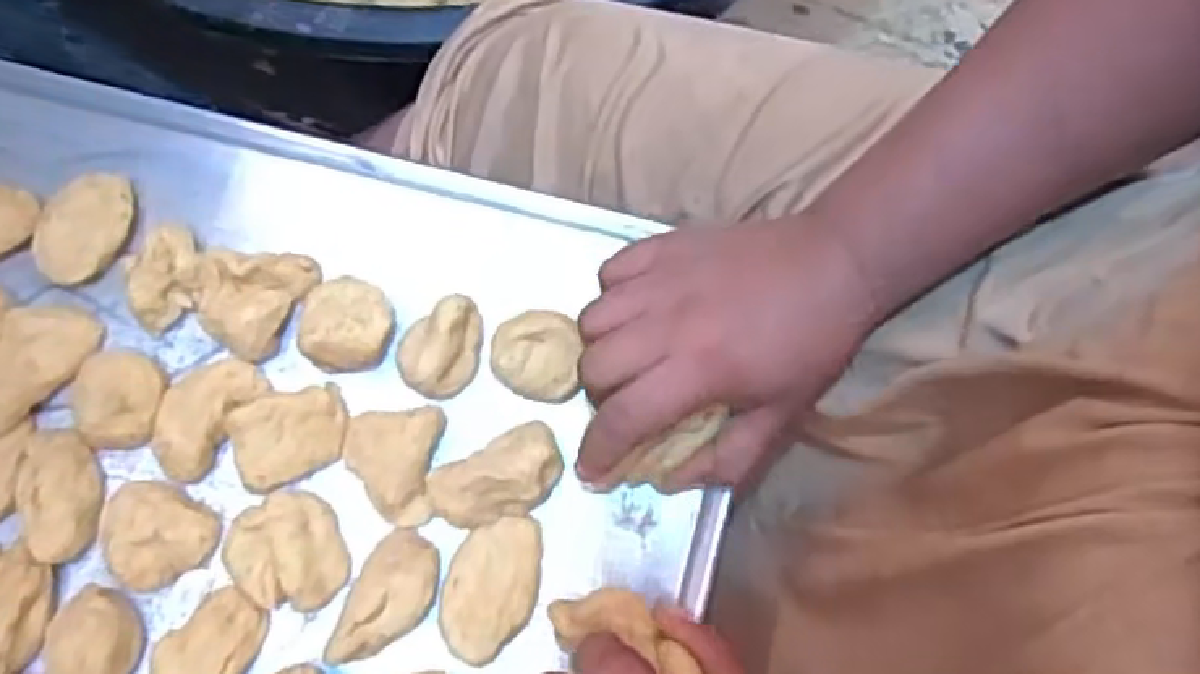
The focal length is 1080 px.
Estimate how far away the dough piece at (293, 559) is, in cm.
43.7
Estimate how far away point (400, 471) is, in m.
0.438
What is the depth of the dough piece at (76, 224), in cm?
47.0
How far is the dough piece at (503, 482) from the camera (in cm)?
44.5
